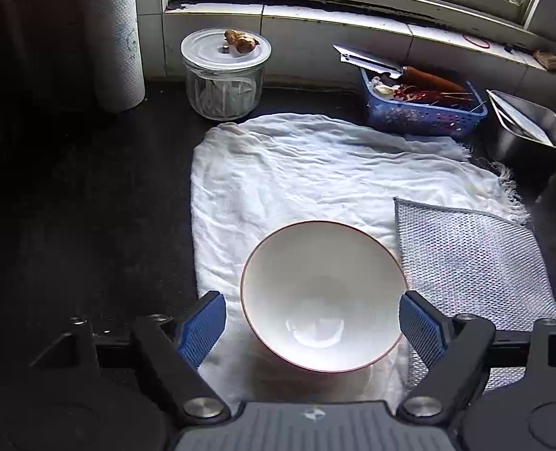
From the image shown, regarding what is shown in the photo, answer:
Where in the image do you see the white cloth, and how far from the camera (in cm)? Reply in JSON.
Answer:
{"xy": [306, 175], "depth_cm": 38.9}

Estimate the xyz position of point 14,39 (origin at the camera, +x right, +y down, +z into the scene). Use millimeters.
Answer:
(-352, -233, 350)

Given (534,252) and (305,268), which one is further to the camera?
(534,252)

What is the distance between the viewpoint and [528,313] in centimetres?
29.5

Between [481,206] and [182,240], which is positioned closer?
[182,240]

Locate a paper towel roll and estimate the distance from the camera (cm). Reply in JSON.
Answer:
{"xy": [111, 38], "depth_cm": 35.5}

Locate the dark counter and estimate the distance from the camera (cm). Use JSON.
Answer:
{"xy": [66, 200], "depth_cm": 34.6}

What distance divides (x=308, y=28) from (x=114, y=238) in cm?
33.9

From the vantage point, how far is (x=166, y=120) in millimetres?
429

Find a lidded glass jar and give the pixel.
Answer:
(225, 75)

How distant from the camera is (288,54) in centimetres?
45.5

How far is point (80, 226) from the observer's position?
0.330 metres

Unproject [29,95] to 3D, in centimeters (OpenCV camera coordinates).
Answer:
(-35.1, -17.3, 41.1)

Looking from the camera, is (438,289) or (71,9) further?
(71,9)

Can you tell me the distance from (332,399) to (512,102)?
0.472 metres

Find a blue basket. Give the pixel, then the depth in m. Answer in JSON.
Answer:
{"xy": [423, 108], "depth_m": 0.398}

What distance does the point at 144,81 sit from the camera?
0.477 meters

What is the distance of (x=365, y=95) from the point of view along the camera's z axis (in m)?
0.429

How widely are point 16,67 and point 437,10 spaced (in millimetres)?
593

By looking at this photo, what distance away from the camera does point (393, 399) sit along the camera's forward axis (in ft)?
0.840

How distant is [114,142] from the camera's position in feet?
1.315

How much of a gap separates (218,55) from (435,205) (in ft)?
0.940

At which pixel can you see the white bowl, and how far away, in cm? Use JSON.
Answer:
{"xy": [323, 297], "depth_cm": 27.2}
